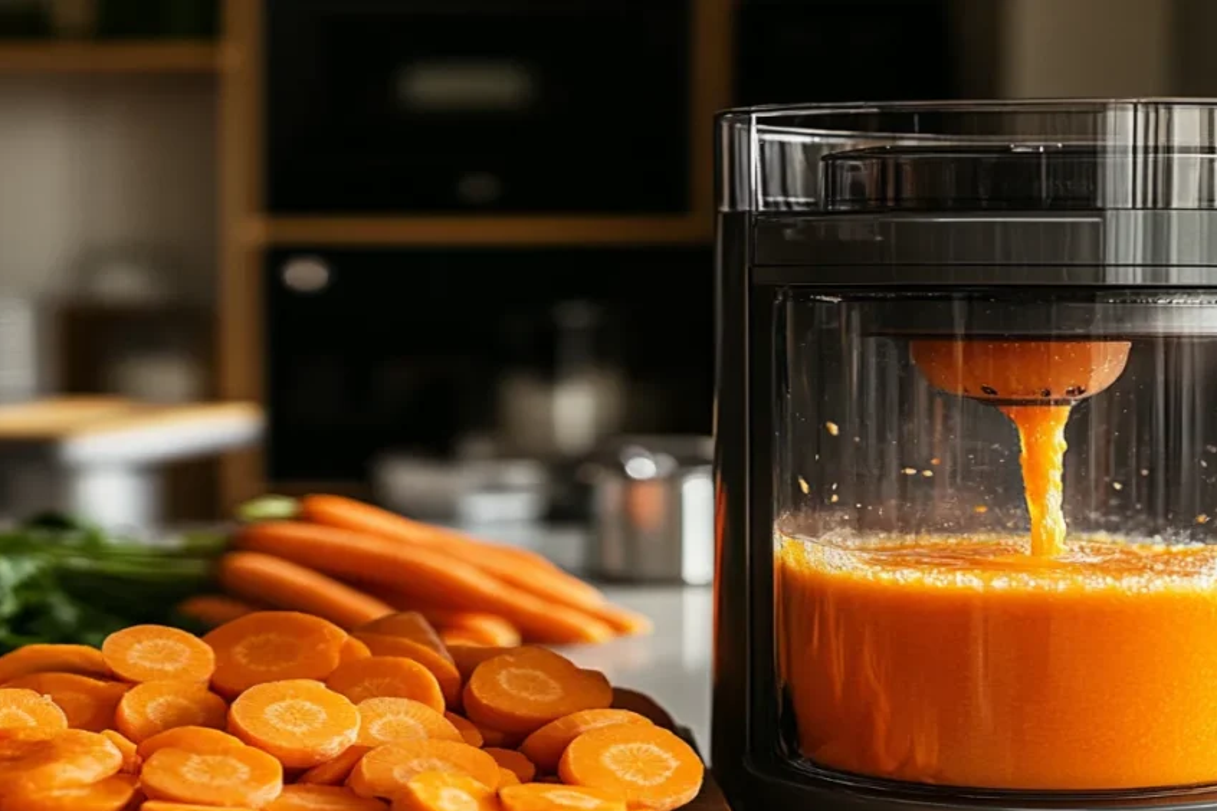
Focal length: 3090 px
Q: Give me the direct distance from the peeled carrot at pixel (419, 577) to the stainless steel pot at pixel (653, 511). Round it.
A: 8 inches
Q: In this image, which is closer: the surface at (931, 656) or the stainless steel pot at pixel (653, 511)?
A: The surface at (931, 656)
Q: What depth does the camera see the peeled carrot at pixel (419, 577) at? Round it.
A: 48 inches
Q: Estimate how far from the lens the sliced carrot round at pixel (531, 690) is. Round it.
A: 34 inches
